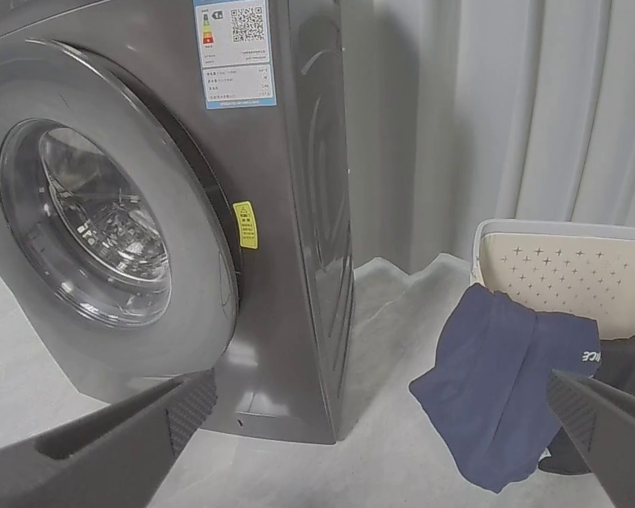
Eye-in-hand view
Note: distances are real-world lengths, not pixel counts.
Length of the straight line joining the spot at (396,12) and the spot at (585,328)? 70.8cm
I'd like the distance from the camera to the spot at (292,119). 31.0cm
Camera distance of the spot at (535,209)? 87.3cm
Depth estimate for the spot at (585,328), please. 34.6cm
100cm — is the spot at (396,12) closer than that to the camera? yes
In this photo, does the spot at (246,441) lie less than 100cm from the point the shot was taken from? yes
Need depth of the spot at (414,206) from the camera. 87.1cm
